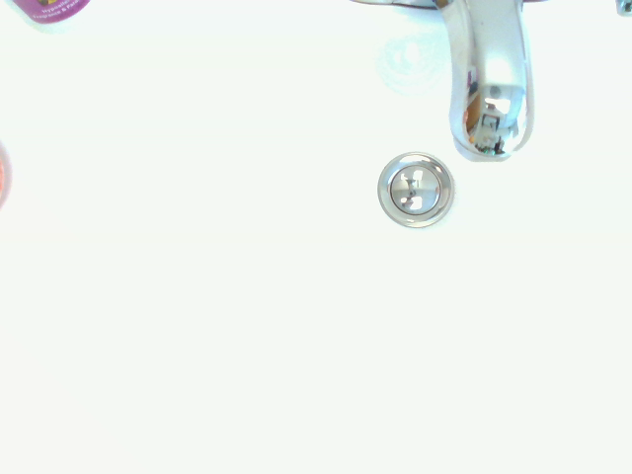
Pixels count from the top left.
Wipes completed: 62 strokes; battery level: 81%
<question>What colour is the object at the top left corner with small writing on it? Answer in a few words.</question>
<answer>Mostly purple.</answer>
<question>Estimate how far from the lens the drain at (415, 191) is. Use a full sentence.</question>
<answer>The distance from the camera to the drain at (415, 191) is 447 mm.</answer>
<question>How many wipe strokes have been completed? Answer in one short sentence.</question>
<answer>62 wipe strokes have been completed.</answer>
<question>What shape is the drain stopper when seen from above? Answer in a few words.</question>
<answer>Round, like a circle.</answer>
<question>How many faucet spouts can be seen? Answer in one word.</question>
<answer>One</answer>
